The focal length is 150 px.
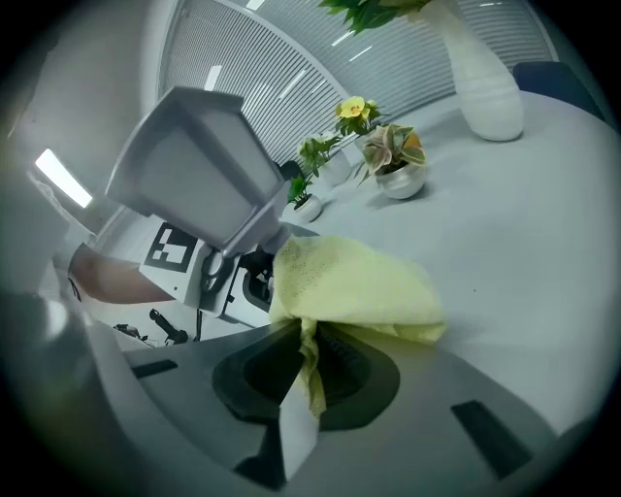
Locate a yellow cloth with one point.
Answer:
(354, 286)

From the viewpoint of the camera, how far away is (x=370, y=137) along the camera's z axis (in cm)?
15.4

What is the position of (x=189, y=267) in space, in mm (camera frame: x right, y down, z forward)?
(-104, 17, 107)

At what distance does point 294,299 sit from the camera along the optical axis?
4.16 inches

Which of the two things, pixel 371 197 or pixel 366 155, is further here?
pixel 371 197

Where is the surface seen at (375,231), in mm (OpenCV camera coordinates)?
(81, -19, 167)

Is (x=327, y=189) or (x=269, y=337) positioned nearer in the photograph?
(x=269, y=337)

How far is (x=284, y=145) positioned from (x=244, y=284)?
978 mm

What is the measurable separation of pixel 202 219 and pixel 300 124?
0.93 metres

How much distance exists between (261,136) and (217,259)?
1.04m

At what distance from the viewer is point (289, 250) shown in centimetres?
11.0

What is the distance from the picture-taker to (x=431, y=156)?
0.17m

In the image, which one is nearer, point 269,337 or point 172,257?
point 269,337

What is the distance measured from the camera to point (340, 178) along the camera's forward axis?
0.35m

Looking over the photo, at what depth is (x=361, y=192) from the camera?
0.25 meters

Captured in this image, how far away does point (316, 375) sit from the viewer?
0.10 m

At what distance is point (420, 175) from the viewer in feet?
0.43

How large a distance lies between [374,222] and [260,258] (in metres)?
0.15
